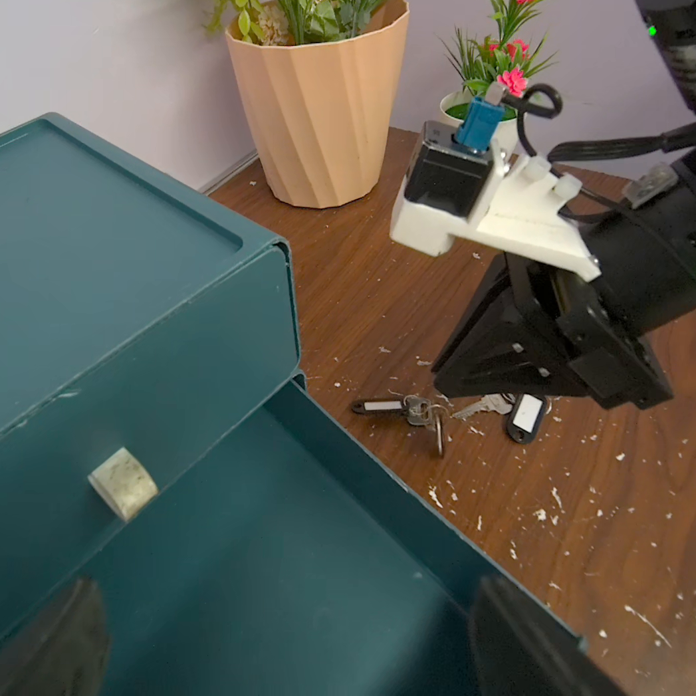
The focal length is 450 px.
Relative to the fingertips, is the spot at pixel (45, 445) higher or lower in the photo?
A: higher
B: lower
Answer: A
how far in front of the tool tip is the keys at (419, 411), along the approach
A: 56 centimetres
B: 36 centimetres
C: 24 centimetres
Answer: C
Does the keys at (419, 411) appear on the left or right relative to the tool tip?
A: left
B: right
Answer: B
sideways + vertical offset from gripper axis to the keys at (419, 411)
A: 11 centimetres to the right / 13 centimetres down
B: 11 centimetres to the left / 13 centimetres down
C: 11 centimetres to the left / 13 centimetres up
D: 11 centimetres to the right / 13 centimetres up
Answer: A
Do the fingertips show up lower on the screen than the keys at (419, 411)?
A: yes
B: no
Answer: A
